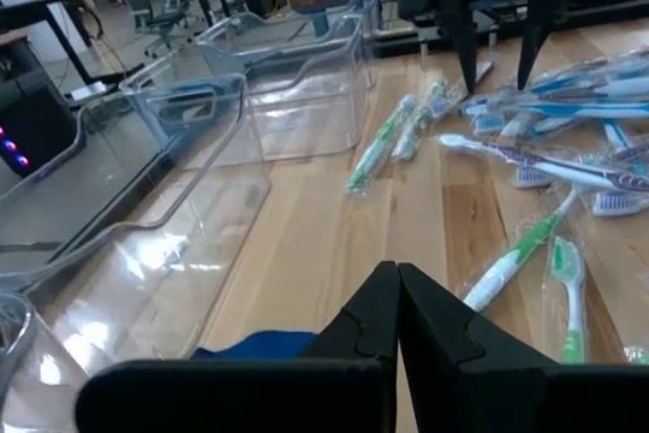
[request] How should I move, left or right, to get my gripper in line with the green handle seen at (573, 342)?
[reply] right
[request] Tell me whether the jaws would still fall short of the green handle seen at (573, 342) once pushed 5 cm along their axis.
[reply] Yes.
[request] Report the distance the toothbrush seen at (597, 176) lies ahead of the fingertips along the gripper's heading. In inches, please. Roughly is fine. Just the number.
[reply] 7
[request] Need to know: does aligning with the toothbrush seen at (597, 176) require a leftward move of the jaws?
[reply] No.
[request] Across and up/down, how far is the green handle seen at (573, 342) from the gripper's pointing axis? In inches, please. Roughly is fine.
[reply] right: 4, then down: 3
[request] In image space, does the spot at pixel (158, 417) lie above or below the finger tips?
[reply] Below.
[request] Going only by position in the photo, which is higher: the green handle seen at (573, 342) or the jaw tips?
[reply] The jaw tips.
